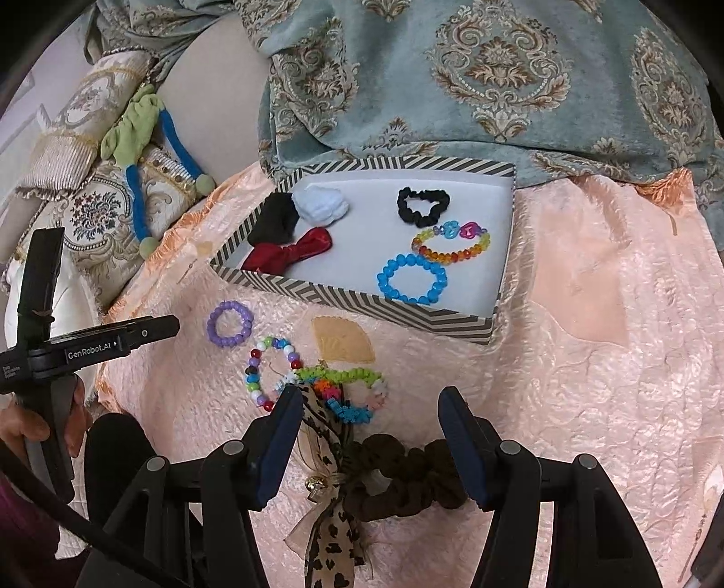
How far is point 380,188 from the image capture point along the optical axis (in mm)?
368

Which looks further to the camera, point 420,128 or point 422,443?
point 420,128

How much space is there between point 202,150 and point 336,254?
729mm

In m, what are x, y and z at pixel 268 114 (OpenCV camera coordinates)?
(-0.188, -0.370, 0.461)

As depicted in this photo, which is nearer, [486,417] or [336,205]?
[486,417]

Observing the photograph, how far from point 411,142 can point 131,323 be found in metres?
0.426

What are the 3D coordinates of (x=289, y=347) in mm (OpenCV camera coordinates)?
(-65, 47, 241)

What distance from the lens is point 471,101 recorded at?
1.039 ft

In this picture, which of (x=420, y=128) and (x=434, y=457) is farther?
(x=420, y=128)

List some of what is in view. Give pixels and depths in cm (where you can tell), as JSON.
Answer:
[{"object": "black scrunchie", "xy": [424, 208], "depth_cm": 31.3}, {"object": "brown scrunchie", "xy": [404, 471], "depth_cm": 13.0}, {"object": "leopard-print bow", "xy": [327, 453], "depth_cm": 15.1}, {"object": "striped box", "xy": [363, 308], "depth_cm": 23.2}, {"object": "rainbow bead bracelet", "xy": [454, 244]}, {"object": "multicoloured bead bracelet", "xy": [272, 376]}]

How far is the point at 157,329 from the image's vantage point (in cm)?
18.1

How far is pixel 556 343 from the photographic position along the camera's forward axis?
166mm

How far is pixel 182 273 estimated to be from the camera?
0.431 m

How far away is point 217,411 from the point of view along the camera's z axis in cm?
21.8

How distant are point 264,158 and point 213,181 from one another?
1.298 ft

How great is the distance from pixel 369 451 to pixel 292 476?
0.217 ft

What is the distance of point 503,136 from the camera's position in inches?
12.64

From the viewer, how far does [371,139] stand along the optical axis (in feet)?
1.410
